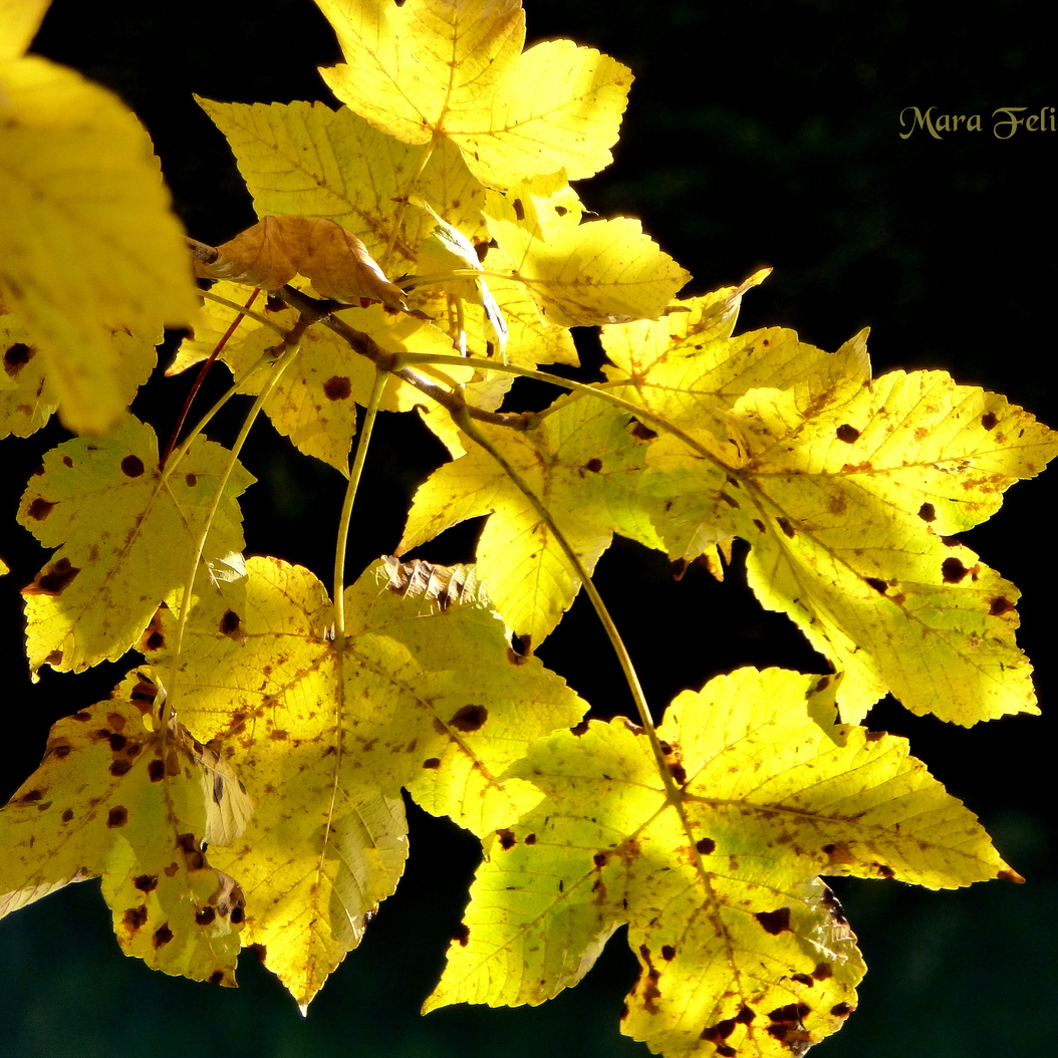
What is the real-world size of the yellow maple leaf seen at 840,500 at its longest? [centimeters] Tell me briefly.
13.5 centimeters, roughly.
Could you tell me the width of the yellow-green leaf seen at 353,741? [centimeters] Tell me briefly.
10.3 centimeters
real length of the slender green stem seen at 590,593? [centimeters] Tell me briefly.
Probably 10.8 centimeters.
